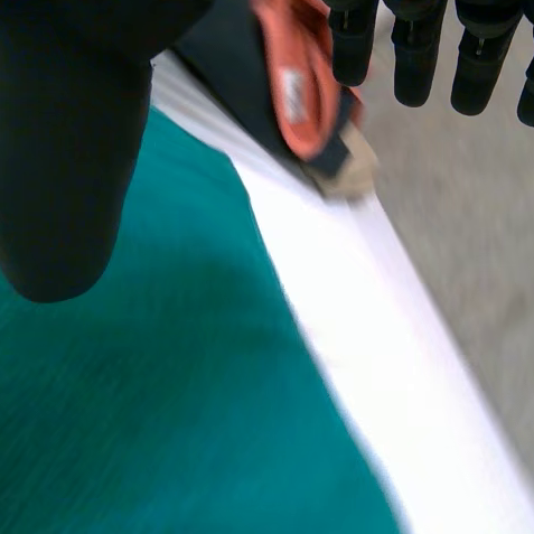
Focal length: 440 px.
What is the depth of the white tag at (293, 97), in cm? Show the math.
True span ≈ 5.4 cm
Endpoints: (291, 69), (295, 123)
Apparent span = √((295 - 291)² + (123 - 69)²) = 54 px
Distance from the camera = focal length · true span / apparent span = 440 · 5.4 / 54 = 44.0 cm
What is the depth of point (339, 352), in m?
0.352
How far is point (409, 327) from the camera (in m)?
0.526
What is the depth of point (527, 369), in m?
0.598
